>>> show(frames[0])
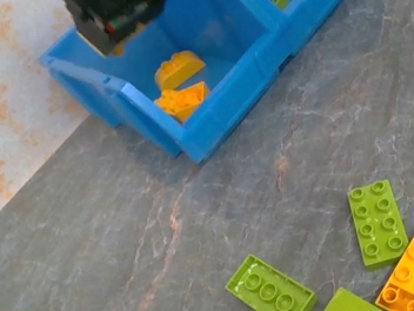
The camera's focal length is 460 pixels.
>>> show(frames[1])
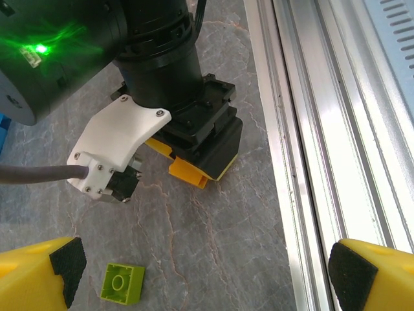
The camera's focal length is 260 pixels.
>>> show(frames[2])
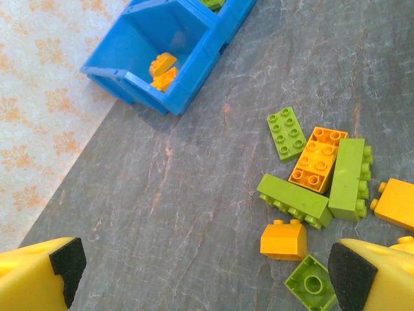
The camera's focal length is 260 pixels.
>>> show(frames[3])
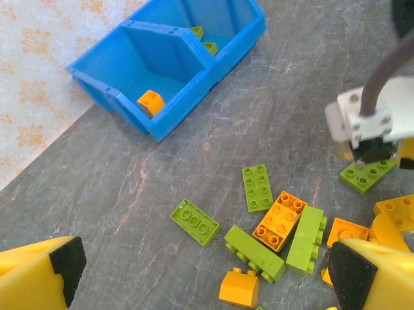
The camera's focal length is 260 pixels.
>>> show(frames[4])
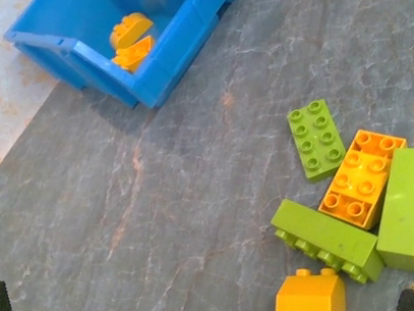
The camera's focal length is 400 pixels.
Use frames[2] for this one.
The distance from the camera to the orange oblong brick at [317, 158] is 240 millimetres.
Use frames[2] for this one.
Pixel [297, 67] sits 333 millimetres from the camera.
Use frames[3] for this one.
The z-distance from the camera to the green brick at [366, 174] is 285 millimetres.
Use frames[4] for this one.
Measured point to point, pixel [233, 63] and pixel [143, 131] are 120 millimetres apart.
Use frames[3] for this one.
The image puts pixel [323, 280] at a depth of 250 millimetres.
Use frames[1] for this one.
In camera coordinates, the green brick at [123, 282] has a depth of 235 millimetres.
